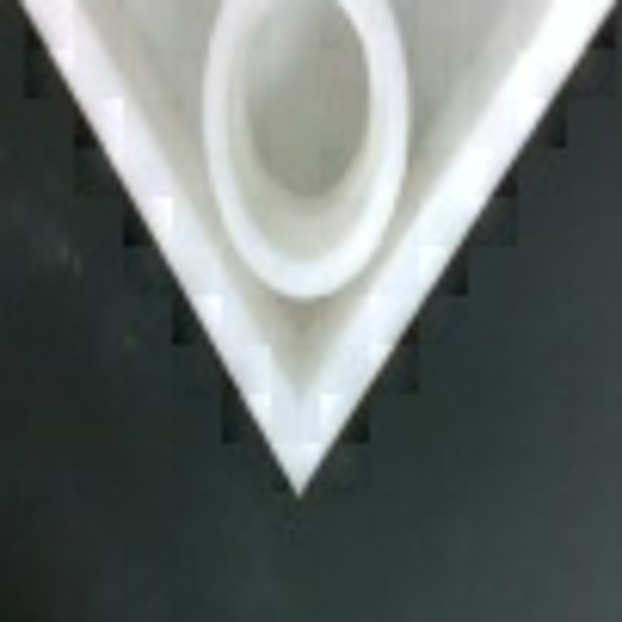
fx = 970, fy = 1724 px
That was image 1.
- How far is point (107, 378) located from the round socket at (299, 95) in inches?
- roughly 2 inches
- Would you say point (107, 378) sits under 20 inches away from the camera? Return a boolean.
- true
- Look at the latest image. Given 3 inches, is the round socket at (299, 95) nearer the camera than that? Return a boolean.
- false
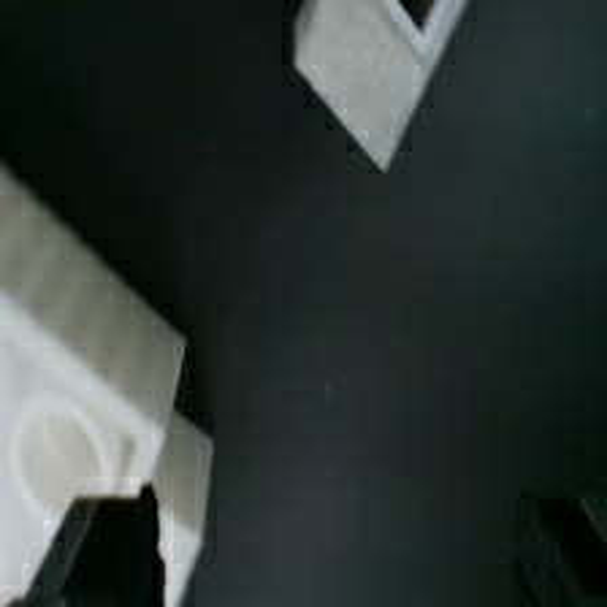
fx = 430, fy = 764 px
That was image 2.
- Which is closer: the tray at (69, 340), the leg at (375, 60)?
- the leg
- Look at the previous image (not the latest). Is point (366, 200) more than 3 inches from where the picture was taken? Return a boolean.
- true
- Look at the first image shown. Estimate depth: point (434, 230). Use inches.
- roughly 7 inches
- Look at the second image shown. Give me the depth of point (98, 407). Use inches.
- roughly 5 inches
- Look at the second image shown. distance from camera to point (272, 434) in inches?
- roughly 7 inches
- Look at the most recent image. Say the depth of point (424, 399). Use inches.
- roughly 7 inches
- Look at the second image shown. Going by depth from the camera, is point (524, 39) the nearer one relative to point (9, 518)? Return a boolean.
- true
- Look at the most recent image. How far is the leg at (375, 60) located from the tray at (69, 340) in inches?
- roughly 4 inches
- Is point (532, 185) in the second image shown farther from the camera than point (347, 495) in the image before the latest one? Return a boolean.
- false
